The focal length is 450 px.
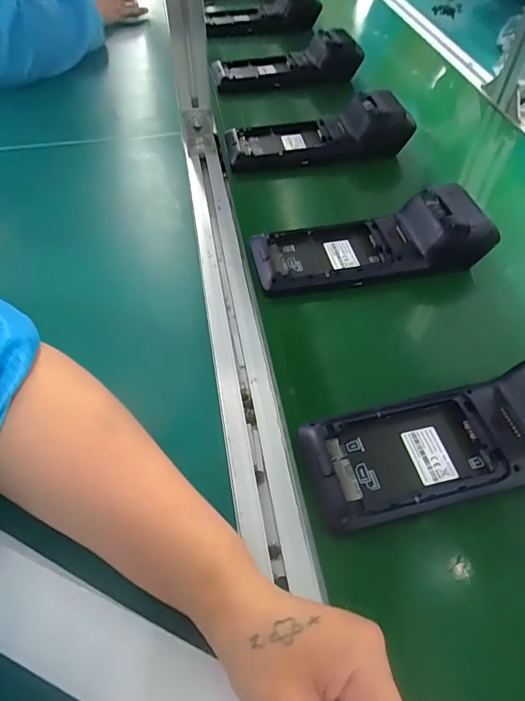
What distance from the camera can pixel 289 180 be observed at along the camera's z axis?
1.810 ft

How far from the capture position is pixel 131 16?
29.20 inches

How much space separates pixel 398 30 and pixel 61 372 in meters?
1.250

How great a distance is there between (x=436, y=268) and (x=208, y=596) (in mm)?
341

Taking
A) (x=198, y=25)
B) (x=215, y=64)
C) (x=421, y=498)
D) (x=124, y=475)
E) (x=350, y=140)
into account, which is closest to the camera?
(x=124, y=475)

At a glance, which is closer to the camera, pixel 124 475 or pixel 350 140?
pixel 124 475

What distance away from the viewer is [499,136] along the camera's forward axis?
61.7 cm

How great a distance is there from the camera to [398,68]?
115.7cm

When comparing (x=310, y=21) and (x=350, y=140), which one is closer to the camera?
(x=350, y=140)

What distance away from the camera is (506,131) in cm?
61.0

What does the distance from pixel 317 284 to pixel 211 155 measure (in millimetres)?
251

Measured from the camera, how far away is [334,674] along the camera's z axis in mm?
191

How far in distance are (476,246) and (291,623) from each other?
0.350 m

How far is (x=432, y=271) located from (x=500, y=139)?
1.084ft

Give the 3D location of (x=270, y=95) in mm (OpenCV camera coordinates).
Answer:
(11, -359, 641)

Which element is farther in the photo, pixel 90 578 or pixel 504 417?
pixel 504 417

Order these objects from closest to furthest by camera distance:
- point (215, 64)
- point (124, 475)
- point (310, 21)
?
point (124, 475), point (215, 64), point (310, 21)

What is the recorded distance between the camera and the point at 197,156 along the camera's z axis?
1.807 ft

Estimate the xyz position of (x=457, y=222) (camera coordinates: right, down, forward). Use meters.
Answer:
(0.170, -0.111, 0.396)

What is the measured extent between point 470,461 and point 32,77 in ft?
2.372

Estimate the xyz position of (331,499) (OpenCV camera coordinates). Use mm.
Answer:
(45, 97, 295)

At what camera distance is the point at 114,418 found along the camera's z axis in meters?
0.284

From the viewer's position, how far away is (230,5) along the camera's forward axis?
78.9 centimetres
